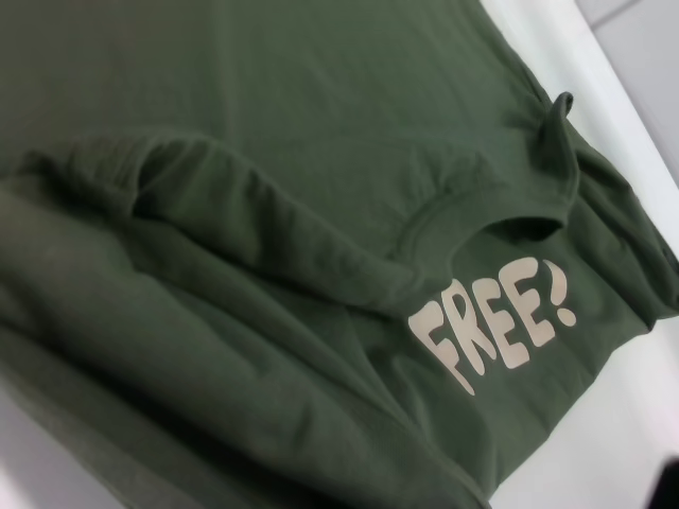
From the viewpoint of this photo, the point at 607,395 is 0.44 metres away.
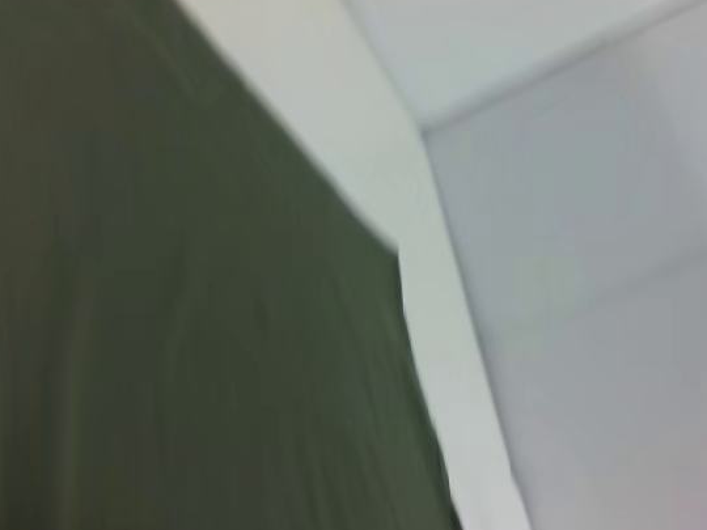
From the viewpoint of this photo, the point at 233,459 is 0.38 metres away.
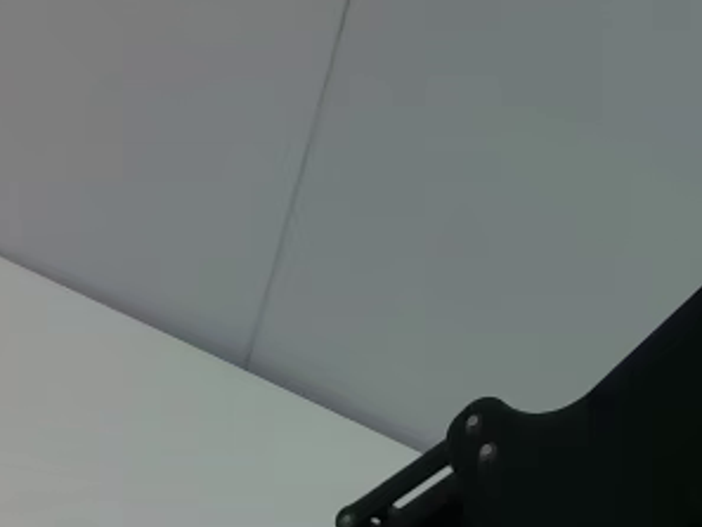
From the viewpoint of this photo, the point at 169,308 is 1.07 metres away.
